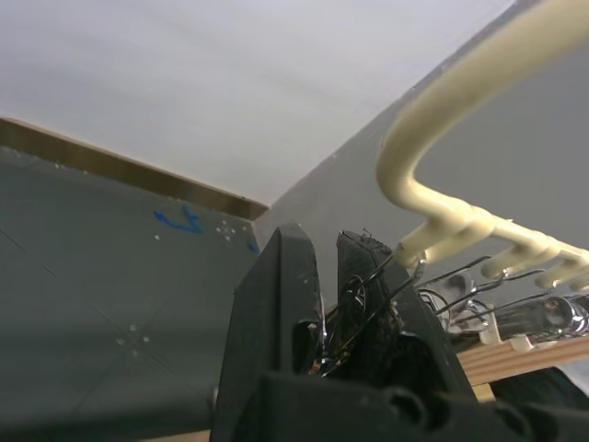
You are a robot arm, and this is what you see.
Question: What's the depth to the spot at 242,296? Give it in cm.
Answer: Approx. 7.8 centimeters

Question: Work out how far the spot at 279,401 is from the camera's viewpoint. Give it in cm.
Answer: Approx. 4.6 centimeters

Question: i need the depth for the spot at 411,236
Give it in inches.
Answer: Approx. 3.5 inches

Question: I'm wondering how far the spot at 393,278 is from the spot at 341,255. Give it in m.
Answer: Approx. 0.019 meters

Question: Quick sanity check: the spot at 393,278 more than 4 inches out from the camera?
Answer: Nope

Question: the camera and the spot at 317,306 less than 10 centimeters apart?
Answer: Yep

